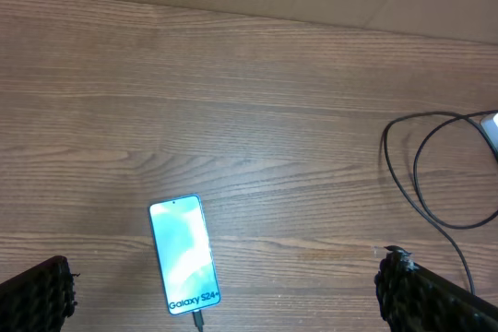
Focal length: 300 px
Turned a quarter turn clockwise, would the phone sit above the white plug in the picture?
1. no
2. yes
2. yes
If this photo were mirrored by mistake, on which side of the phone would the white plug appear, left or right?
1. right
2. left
2. left
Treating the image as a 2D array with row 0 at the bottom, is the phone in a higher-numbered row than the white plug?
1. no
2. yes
1. no
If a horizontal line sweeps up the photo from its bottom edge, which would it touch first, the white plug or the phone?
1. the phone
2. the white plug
1. the phone
